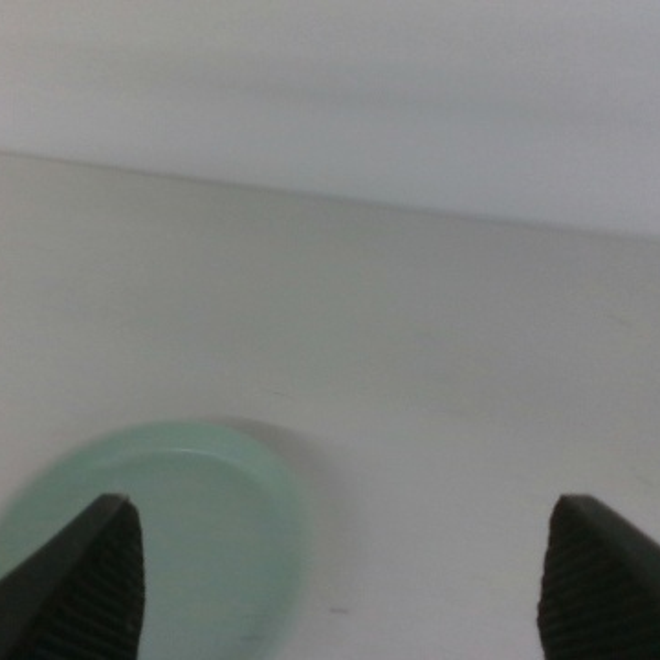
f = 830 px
Input: How far left or right should I steer the arm to line up with the mint green bowl at (x=211, y=488)?
A: 6.0cm to the right
B: 6.0cm to the left
Output: B: 6.0cm to the left
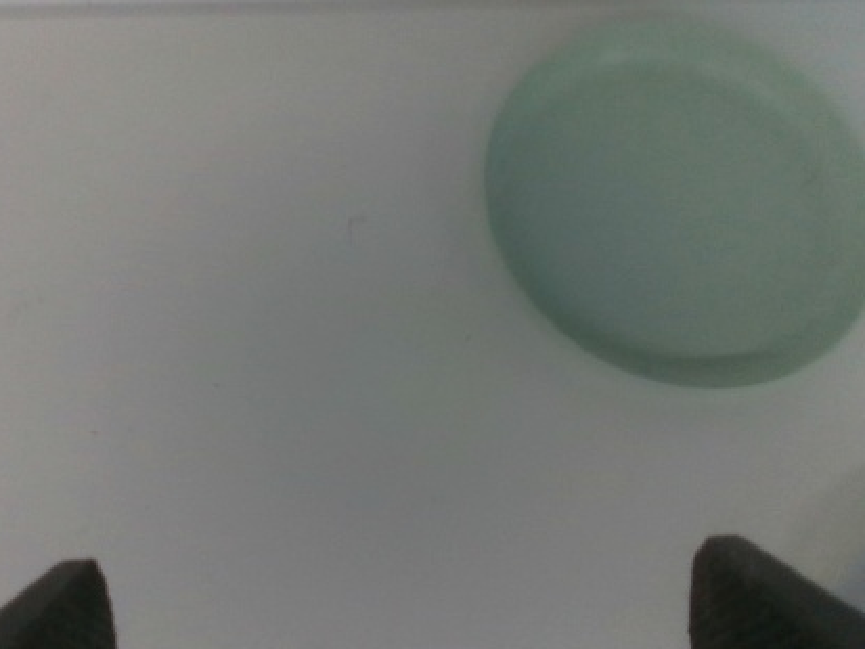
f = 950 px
Input: How far left or right should I steer the arm to line up with the mint green bowl at (x=683, y=212)?
A: 14.2cm to the left
B: 14.2cm to the right
Output: B: 14.2cm to the right
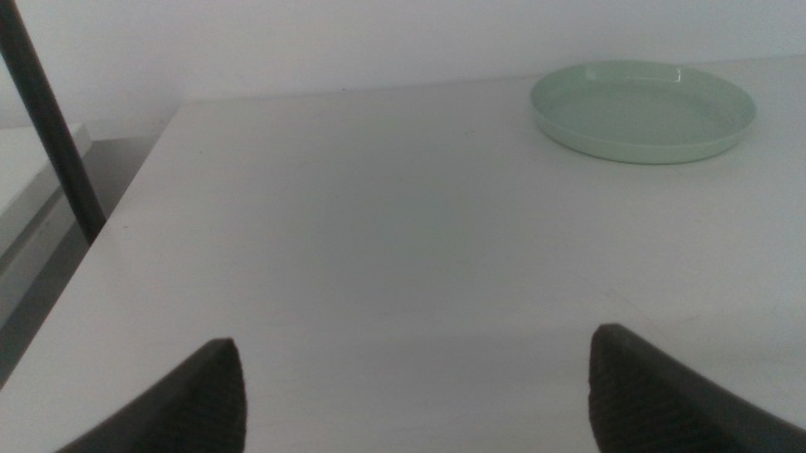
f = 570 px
Input: How far left or right should I steer the arm to line up with the dark pole at (x=23, y=64)?
A: 23.7cm to the right
B: 23.7cm to the left
Output: B: 23.7cm to the left
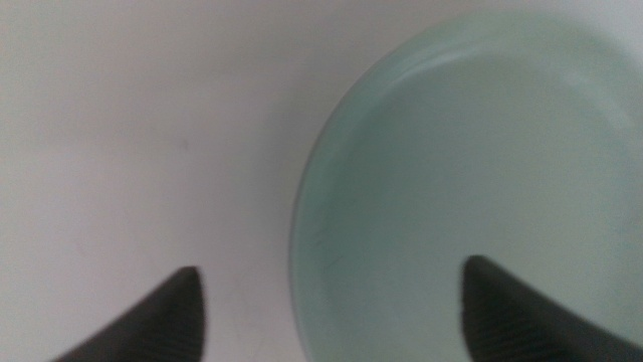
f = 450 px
Input: How far left or right should I steer the arm to line up with the mint green bowl at (x=476, y=157)?
A: 6.8cm to the left
B: 6.8cm to the right
Output: B: 6.8cm to the right
